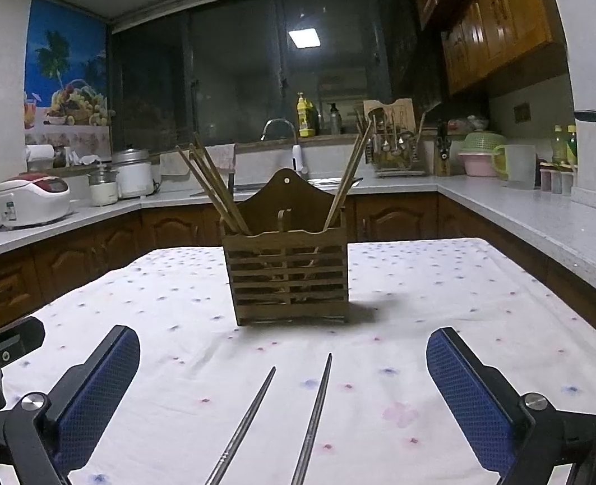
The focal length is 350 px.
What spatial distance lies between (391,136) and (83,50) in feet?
7.102

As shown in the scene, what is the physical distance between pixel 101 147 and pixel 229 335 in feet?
7.730

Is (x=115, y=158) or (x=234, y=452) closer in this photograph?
(x=234, y=452)

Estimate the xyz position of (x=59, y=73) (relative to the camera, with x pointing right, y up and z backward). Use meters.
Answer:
(-1.537, 1.081, -1.642)

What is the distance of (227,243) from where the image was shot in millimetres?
398

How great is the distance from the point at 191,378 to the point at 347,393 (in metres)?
0.150

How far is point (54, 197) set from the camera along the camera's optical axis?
1.120 meters

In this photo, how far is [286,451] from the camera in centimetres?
21.5

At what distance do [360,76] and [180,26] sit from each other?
135.6 centimetres

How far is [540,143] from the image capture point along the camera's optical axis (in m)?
1.258

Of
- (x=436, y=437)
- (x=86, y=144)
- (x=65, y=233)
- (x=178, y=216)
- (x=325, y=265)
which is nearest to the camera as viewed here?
(x=436, y=437)

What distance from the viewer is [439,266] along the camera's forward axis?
55.2cm

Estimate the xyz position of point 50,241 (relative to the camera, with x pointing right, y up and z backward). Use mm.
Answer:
(-922, -4, -1051)

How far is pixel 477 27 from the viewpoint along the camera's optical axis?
3.736 feet

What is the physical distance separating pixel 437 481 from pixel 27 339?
0.258 metres

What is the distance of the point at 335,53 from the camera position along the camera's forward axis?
1955mm

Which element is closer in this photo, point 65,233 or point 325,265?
point 325,265

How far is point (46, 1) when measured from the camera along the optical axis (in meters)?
1.368

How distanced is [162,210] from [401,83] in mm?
1585

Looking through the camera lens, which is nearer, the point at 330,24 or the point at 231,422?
the point at 231,422

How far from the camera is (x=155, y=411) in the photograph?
0.842 feet

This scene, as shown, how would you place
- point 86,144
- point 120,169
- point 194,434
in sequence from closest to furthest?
point 194,434 < point 120,169 < point 86,144

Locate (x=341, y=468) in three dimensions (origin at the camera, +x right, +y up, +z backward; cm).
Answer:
(3.1, -15.2, -19.5)
